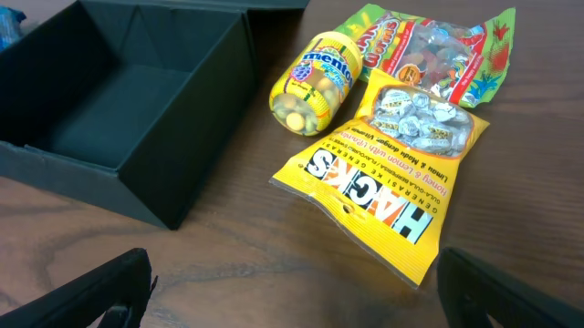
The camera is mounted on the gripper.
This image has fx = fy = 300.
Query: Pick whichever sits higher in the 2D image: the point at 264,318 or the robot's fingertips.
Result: In the 2D image, the robot's fingertips appear higher than the point at 264,318.
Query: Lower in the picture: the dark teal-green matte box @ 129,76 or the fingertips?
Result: In the picture, the fingertips appear lower than the dark teal-green matte box @ 129,76.
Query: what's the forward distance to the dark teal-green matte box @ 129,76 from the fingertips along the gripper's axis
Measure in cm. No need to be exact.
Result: 29 cm in the pointing direction.
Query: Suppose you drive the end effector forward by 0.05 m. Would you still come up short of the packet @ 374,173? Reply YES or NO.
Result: YES.
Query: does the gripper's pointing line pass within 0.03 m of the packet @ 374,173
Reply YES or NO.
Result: NO.
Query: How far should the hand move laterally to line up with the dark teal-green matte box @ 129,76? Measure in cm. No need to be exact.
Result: Approximately 19 cm to the left.
